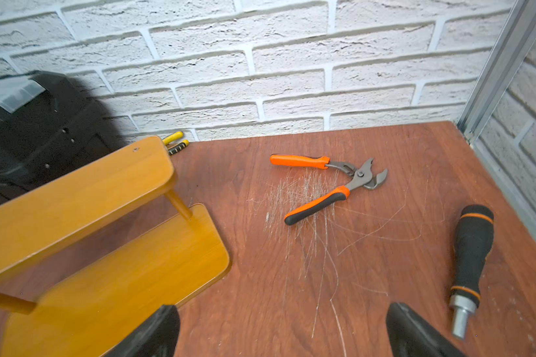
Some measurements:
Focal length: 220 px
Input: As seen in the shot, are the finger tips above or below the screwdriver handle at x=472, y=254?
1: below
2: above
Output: 1: below
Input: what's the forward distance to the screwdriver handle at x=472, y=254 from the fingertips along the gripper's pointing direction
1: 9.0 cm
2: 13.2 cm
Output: 2: 13.2 cm
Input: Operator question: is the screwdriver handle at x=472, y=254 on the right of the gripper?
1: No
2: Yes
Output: 2: Yes
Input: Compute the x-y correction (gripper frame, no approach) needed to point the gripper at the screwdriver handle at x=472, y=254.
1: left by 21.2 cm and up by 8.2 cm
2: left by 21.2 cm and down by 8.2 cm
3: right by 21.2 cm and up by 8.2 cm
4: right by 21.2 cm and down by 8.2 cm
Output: 4: right by 21.2 cm and down by 8.2 cm
